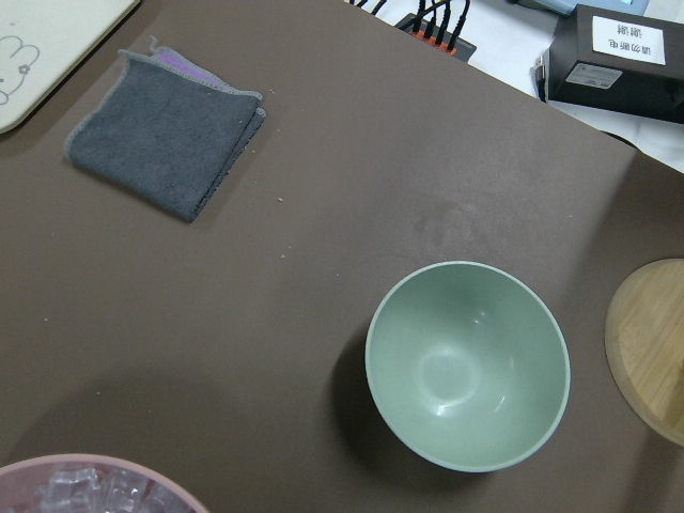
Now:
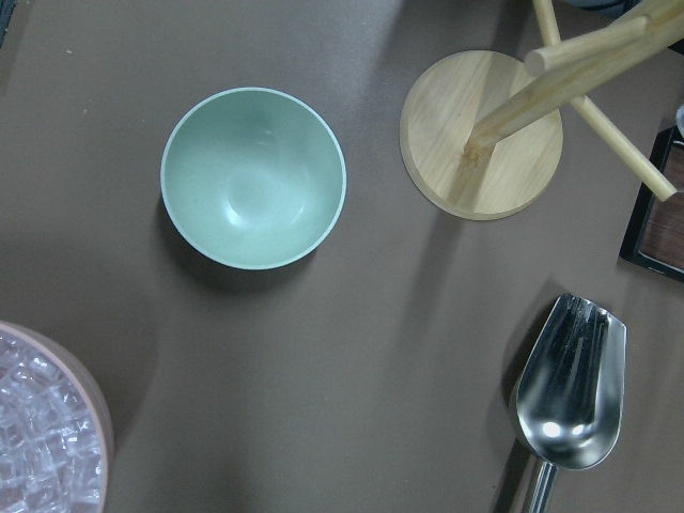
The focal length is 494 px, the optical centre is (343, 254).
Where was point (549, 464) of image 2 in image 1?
out of view
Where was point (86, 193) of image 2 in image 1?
[265, 339]
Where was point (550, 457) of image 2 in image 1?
out of view
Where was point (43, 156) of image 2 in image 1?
[232, 293]
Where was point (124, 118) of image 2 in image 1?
[320, 269]
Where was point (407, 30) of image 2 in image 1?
[615, 228]
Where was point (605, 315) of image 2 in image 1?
out of view
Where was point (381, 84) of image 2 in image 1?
[586, 278]
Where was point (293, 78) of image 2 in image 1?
[494, 257]
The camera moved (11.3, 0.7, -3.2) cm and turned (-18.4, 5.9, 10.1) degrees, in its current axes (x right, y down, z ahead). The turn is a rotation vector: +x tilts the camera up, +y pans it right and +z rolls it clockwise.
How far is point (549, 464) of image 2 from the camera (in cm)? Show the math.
In image 1: out of view, so can't triangulate
Depth by eye ≈ 39.7 cm
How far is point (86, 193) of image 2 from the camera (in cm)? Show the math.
In image 1: (265, 339)
Lens distortion: small
Corrected for the turn = (265, 339) rotated by (18.4, -5.9, -10.1) degrees = (215, 197)
Parallax in x = 215 − 86 = 129 px
Pixels from centre = 215 − 343 = -128 px
Depth = (focal length × move right − pixels from centre × move ahead) ÷ parallax = (494 × 11.3 − (-128) × (-3.2)) ÷ 129 = (5582.2 − 409.6) ÷ 129 = 5172.6 ÷ 129 = 40.1 cm
